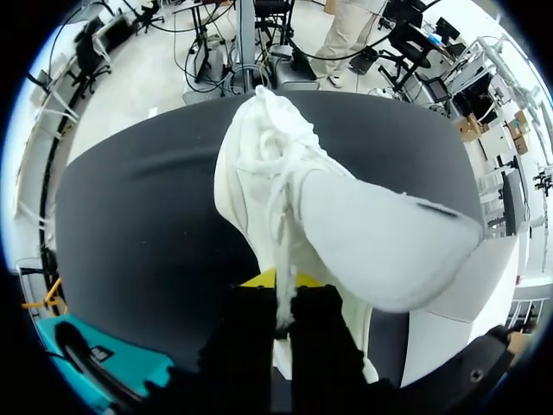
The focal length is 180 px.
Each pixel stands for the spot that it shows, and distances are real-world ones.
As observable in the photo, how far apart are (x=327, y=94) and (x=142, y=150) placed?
1.116 feet

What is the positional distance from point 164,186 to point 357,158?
291 mm

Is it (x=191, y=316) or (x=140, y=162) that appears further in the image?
(x=140, y=162)

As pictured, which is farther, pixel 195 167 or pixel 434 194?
pixel 434 194

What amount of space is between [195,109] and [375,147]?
1.019 ft

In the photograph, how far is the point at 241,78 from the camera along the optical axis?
2.823ft

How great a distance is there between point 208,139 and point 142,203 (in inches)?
5.58

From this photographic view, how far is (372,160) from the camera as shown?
26.1 centimetres

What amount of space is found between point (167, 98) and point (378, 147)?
1.531m

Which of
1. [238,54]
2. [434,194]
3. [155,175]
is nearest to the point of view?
[155,175]

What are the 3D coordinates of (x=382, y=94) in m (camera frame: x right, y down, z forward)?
(0.946, -1.010, 1.278)

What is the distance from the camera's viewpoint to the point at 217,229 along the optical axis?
219mm

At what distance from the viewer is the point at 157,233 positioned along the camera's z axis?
0.210 meters

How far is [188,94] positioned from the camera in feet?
2.443

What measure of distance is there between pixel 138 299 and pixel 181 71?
1791 millimetres

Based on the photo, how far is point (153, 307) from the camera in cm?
18.7

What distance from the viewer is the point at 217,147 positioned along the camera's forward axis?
0.242 m

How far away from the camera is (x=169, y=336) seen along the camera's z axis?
0.588ft

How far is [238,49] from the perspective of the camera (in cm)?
65.7

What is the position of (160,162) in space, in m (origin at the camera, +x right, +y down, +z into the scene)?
(-0.185, -0.062, 0.230)

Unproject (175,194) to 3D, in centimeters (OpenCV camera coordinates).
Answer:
(-14.6, -1.1, 22.3)

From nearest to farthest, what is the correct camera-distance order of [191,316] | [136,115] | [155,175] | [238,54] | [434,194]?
[191,316] → [155,175] → [434,194] → [238,54] → [136,115]

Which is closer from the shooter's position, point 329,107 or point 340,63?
point 329,107
